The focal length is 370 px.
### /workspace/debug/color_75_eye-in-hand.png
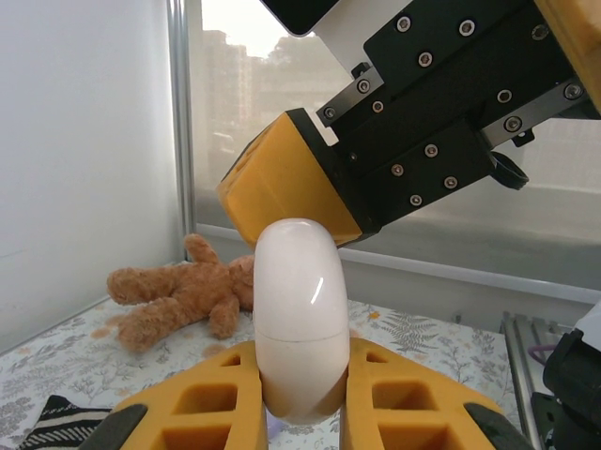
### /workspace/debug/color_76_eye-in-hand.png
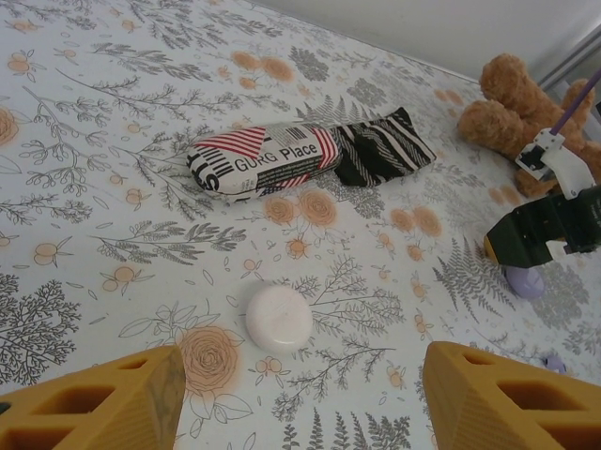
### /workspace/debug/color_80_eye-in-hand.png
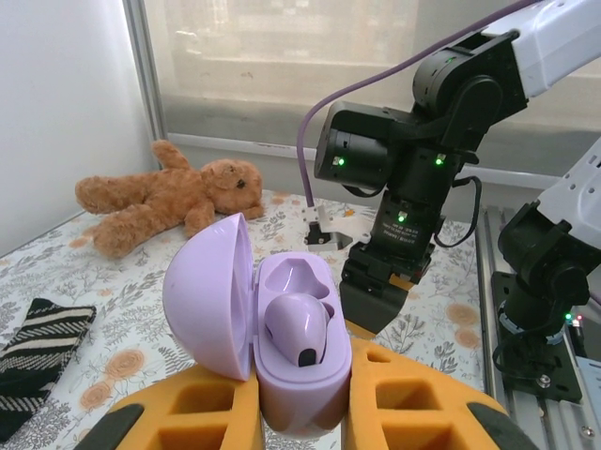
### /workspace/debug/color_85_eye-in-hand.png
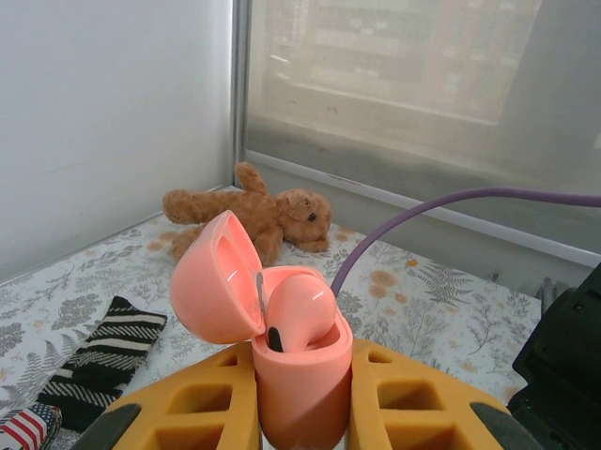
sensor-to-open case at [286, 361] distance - 70 mm
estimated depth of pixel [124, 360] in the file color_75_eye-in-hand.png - 548 mm
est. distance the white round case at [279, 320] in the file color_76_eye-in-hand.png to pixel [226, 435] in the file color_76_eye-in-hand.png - 77 mm
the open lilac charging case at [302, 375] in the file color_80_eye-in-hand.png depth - 71 mm
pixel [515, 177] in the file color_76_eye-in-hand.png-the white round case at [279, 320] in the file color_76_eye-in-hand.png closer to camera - the white round case at [279, 320] in the file color_76_eye-in-hand.png
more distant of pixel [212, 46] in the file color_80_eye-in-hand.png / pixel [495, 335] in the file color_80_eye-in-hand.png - pixel [212, 46] in the file color_80_eye-in-hand.png
